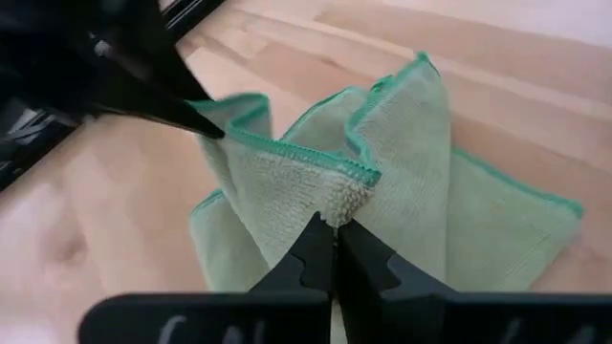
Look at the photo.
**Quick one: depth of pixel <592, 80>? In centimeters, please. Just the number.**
20.3

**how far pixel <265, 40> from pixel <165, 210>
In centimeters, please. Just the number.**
22.6

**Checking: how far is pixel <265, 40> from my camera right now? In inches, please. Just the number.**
14.6

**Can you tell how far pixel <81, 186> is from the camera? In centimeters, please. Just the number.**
34.6

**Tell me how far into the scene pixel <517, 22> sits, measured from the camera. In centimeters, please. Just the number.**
25.0

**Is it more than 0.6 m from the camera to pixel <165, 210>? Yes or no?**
no

